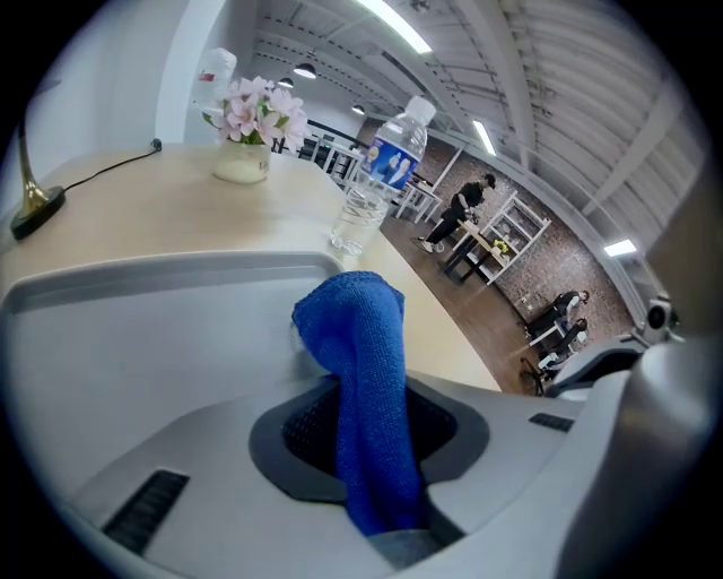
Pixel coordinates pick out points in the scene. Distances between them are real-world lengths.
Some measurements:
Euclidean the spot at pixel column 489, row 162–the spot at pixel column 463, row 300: 4.23m
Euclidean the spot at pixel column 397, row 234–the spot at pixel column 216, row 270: 2.96m
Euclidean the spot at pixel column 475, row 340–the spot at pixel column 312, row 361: 2.25m
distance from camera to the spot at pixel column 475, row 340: 1.78m
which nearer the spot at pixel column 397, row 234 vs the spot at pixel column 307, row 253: the spot at pixel column 307, row 253
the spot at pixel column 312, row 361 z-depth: 0.12m
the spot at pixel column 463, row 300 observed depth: 2.36m
